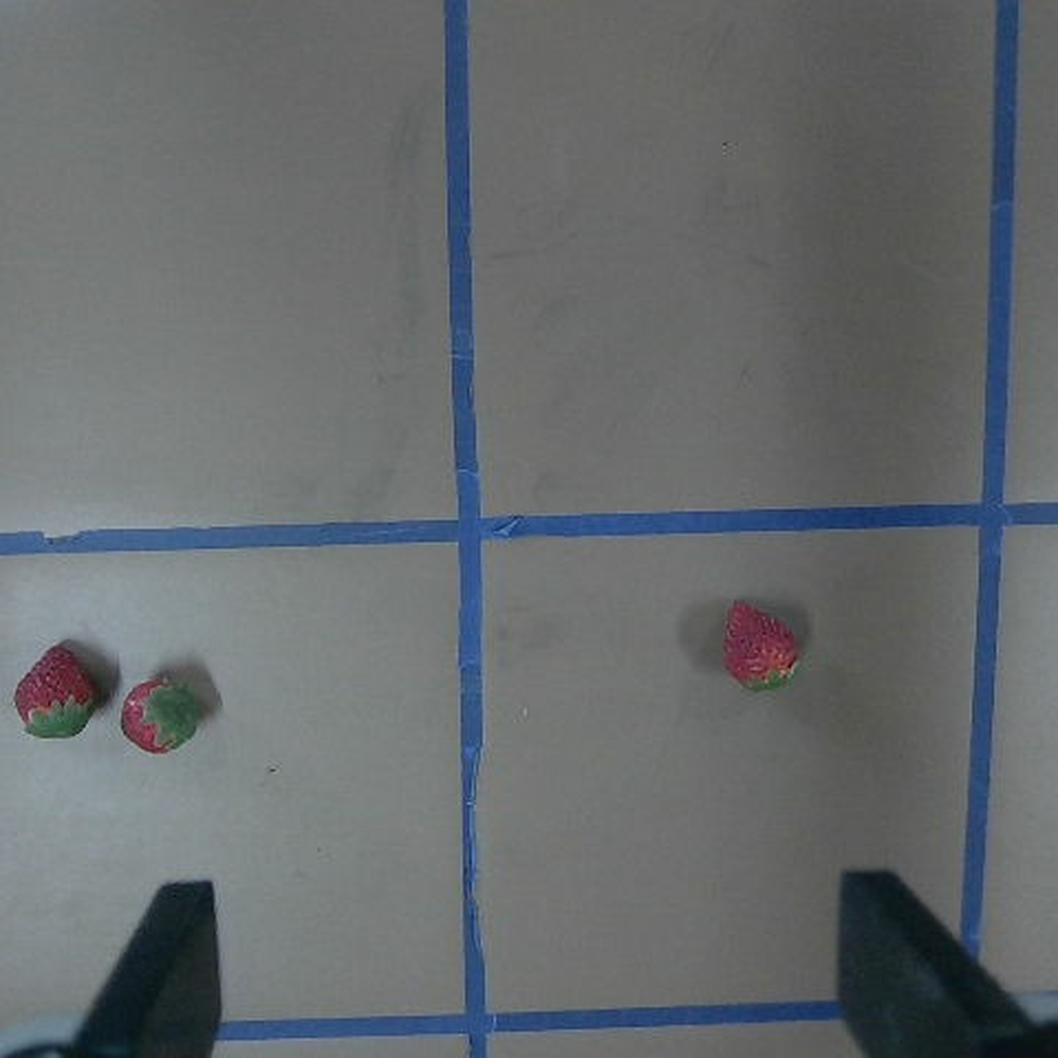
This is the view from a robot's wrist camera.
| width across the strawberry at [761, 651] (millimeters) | 31 |
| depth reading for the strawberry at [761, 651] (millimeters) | 439 |
